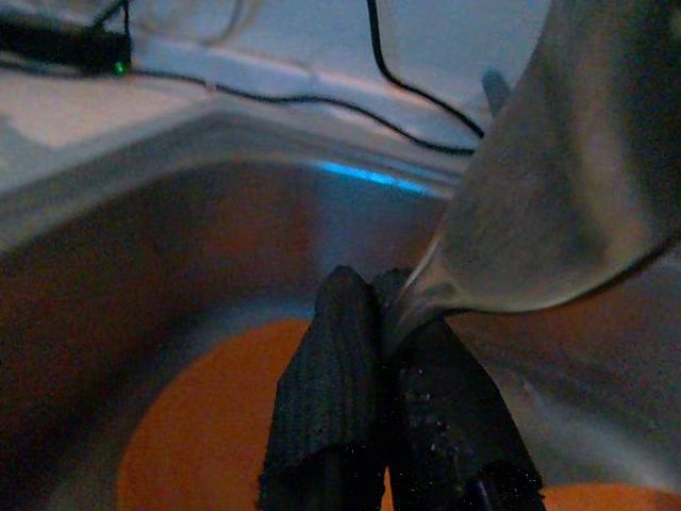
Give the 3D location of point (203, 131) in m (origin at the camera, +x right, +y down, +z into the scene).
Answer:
(-0.108, -0.095, 0.332)

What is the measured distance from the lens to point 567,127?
7.0 centimetres

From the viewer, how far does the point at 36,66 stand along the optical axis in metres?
0.380

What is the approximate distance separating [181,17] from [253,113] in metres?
0.130

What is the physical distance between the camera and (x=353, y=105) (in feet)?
1.263

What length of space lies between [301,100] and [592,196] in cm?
36.7

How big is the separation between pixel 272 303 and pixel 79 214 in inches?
7.34

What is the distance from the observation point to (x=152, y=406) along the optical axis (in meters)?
0.295

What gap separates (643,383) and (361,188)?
0.842 feet

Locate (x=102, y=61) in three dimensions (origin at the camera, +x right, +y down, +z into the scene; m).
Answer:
(-0.227, -0.183, 0.401)

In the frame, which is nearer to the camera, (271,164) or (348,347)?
(348,347)

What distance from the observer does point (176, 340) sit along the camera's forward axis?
325 millimetres

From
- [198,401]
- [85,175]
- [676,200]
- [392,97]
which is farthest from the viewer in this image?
[392,97]

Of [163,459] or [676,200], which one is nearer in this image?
[676,200]

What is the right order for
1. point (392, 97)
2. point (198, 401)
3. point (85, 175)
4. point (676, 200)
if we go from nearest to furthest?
point (676, 200), point (85, 175), point (198, 401), point (392, 97)

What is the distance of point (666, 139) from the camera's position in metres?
0.062

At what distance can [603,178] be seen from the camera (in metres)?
0.065

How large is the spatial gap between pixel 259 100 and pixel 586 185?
383 mm

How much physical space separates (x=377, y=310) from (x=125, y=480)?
253 millimetres

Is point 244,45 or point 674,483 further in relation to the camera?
point 244,45

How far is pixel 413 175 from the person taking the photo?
0.329m

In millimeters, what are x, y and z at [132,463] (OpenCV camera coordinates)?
(-129, 130, 262)

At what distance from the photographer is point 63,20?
40.9 centimetres
